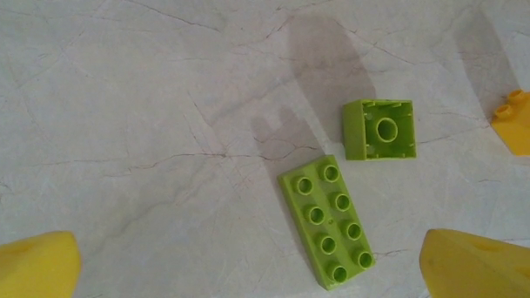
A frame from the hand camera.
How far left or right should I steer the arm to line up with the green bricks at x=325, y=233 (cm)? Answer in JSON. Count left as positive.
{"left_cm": -4.0}
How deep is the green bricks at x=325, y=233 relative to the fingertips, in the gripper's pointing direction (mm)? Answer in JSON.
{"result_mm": 64}
